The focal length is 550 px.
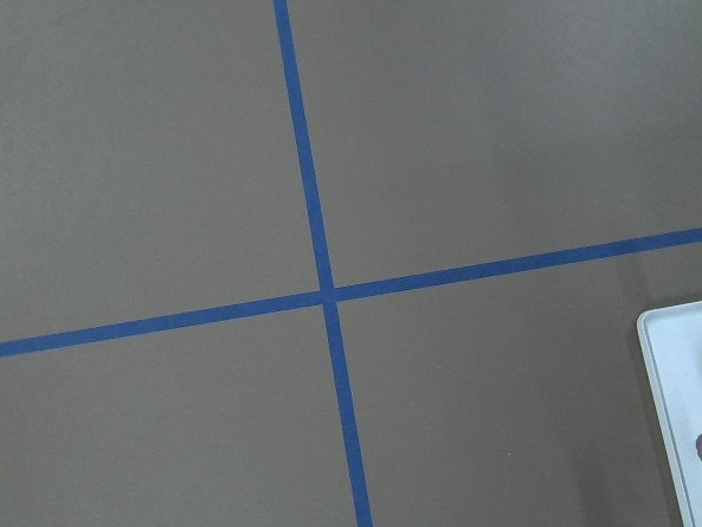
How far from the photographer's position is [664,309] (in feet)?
1.264

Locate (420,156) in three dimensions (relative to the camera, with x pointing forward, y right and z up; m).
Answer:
(0.408, 0.052, 0.079)

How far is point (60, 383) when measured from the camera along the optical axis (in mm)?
386

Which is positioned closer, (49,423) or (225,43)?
(49,423)

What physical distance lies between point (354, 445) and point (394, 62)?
28.3cm

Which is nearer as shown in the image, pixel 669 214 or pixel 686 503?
pixel 686 503

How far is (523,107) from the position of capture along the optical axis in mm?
413

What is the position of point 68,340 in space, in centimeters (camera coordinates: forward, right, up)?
(39.0, -19.9, -5.4)

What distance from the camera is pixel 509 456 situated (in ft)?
1.230

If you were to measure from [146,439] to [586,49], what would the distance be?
0.431 meters

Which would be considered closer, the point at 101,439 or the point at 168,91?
the point at 101,439

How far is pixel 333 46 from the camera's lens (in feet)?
1.385

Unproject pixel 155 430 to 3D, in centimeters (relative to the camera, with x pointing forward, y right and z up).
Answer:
(38.0, -13.5, -11.5)

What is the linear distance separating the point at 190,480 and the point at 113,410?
0.072 meters

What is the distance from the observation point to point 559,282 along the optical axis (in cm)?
39.3

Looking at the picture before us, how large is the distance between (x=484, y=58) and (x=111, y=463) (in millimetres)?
398

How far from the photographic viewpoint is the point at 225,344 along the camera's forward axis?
15.30 inches

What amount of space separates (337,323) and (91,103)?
24.8cm

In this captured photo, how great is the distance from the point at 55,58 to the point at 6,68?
37 mm

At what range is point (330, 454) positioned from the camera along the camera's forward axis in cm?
37.7

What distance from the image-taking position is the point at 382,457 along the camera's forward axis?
37.6 cm
